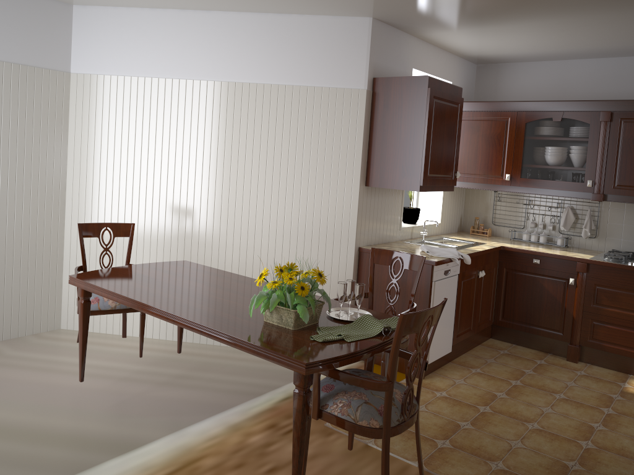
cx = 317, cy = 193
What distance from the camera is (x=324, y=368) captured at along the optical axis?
186 cm

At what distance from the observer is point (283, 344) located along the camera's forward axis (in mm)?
1980

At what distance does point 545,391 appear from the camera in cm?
361

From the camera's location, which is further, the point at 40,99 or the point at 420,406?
the point at 40,99

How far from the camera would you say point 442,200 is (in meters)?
4.98

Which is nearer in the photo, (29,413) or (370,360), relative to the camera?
(370,360)

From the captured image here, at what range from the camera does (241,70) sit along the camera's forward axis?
156 inches

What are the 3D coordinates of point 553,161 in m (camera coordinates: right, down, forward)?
(1.92, -0.26, 4.45)

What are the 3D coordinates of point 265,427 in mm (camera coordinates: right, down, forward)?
(-271, 1242, 2902)

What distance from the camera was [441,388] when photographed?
3.55m

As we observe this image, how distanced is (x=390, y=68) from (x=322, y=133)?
2.42ft

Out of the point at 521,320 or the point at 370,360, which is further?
the point at 521,320

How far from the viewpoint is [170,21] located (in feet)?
13.1

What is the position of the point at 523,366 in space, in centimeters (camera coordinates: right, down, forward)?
(153, 128, 406)

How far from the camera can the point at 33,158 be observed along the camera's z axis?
3.93 m

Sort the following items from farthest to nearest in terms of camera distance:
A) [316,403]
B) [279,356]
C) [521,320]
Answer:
[521,320] > [316,403] > [279,356]

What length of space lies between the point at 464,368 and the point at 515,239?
5.08 feet

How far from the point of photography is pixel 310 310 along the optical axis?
86.5 inches

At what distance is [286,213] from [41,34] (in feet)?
7.11

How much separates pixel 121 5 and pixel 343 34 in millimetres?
1631

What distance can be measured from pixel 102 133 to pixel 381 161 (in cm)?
208

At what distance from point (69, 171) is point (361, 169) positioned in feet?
7.21

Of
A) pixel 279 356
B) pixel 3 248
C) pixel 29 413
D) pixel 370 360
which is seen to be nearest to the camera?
pixel 279 356
